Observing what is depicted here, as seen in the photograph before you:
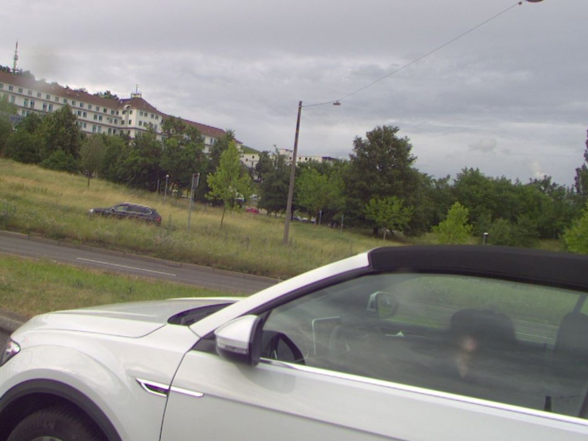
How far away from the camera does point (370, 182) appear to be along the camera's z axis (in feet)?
254

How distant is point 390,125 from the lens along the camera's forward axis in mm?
79944

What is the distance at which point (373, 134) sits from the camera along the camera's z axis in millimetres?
81480

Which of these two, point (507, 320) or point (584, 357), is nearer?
point (507, 320)

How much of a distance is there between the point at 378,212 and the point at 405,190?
5.03m

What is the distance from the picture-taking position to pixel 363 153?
79060mm

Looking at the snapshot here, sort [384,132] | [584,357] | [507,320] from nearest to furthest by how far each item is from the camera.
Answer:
[507,320] → [584,357] → [384,132]

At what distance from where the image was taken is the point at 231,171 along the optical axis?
46.0 metres

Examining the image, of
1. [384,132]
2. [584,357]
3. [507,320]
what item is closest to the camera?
[507,320]

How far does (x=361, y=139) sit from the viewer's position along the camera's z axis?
79499mm

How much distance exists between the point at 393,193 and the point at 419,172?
15.6 feet

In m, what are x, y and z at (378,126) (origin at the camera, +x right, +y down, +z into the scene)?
(10.92, -12.02, 78.92)

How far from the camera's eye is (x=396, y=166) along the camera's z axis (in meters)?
78.3

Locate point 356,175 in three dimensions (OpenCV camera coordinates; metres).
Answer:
(8.02, -5.71, 77.95)

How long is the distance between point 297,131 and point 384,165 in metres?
35.7

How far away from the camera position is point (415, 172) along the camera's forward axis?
7964 cm

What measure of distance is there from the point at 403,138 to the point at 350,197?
414 inches

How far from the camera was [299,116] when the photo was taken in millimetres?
43652

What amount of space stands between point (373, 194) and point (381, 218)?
302 inches

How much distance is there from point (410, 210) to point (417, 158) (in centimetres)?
1071

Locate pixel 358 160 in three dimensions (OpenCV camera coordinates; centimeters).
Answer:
(842, -774, 7932)

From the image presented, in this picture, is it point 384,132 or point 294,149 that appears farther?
point 384,132
